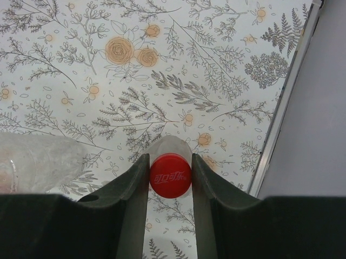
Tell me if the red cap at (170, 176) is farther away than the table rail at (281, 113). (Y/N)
N
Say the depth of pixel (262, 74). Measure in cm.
approximately 31.8 cm
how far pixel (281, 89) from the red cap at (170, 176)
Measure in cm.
approximately 26.5 cm
